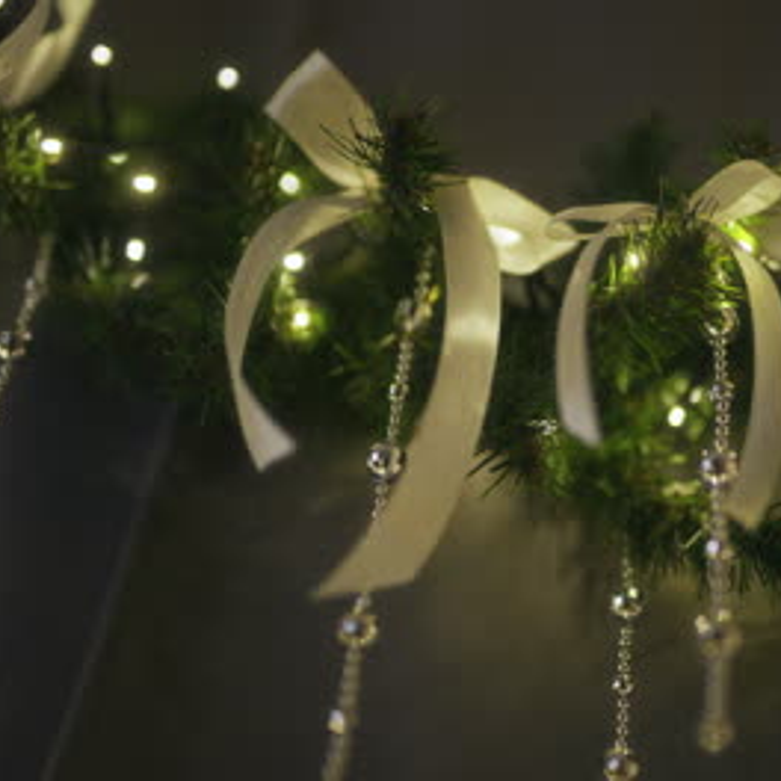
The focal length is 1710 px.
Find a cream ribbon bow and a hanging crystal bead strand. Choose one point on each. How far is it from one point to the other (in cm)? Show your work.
Cream ribbon bow: at (462, 326), depth ≈ 58.1 cm
Hanging crystal bead strand: at (720, 551), depth ≈ 52.7 cm
Offset across the image ≈ 11.1 cm
Depth offset = 58.1 - 52.7 = 5.4 cm
Straight-line distance = √(offset across the image² + depth offset²) = √(11.1² + 5.4²) = 12.3 cm
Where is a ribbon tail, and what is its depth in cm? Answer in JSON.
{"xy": [442, 412], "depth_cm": 56.4}
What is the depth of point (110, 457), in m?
0.727
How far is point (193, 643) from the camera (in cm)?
68.1
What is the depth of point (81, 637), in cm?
68.1
